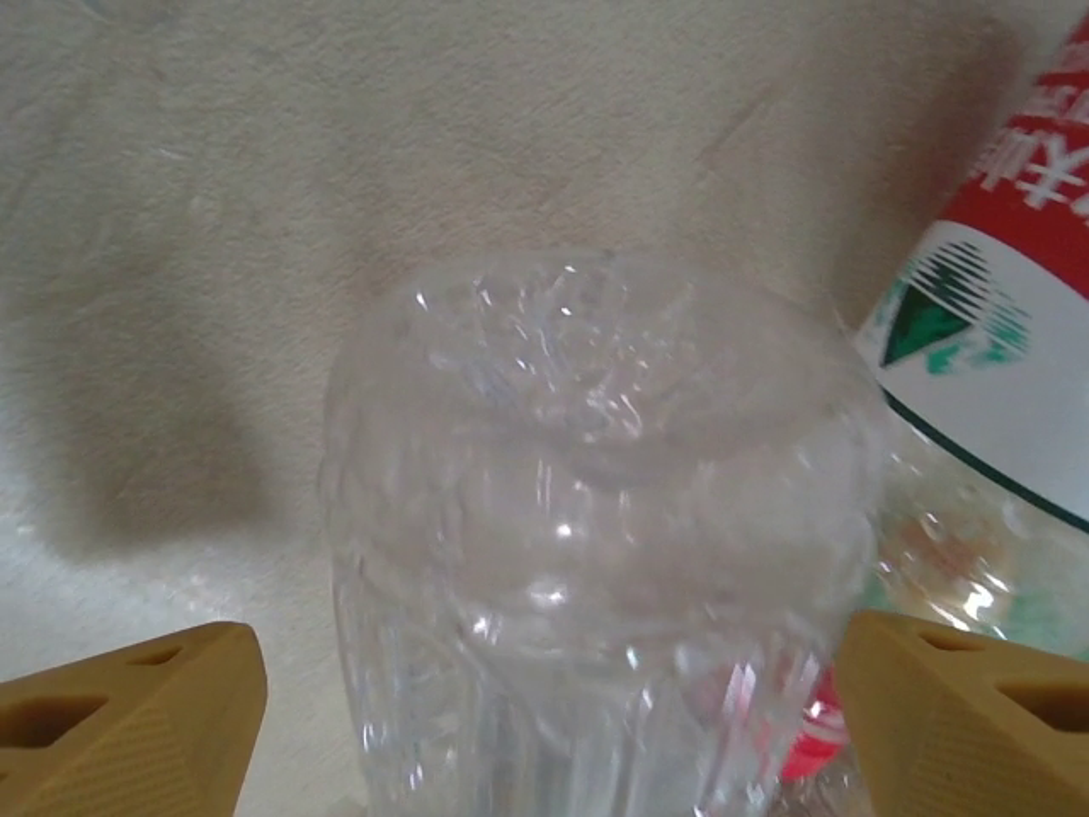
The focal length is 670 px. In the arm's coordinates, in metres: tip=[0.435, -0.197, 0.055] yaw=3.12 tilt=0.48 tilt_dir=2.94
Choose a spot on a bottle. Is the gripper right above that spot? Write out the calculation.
Bottle: at (603, 463)
Going straight down, the gripper lands at: (466, 522)
Gap right in the image ≈ 0.027 m
Gap up in the image ≈ 0.005 m
Image right, in the arm's axes = (cos(yaw), sin(yaw)) = (cos(3.12), sin(3.12)) = (-1.000, 0.022)
Image up, in the arm's axes = (-sin(yaw), cos(yaw)) = (-0.022, -1.000)
Move = gap right × image right + gap up × image up = 0.027 × (-1.000, 0.022) + 0.005 × (-0.022, -1.000) = (-0.027, -0.004) m
New position = tip + move = (0.435, -0.197) + (-0.027, -0.004) = (0.408, -0.201) m
Length of the move = √((-0.027)² + (-0.004)²) = 0.027 m
Lined up (within 0.02 m)? 0.027 ≥ 0.02, so no
